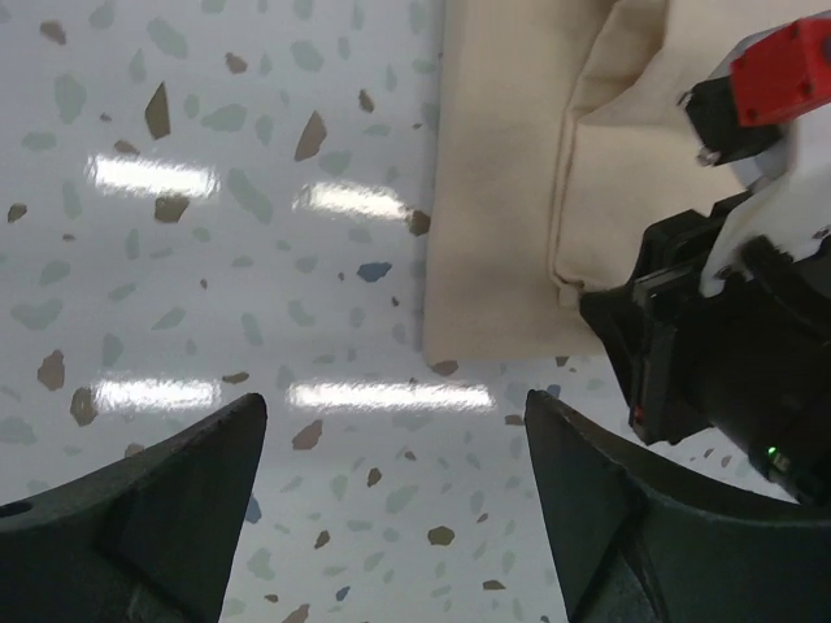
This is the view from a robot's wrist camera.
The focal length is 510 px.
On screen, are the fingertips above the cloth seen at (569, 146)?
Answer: No.
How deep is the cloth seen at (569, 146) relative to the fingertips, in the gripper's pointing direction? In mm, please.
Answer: About 175 mm along the axis.
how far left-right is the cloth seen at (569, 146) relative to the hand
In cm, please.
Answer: From here, 9.0 cm to the right.
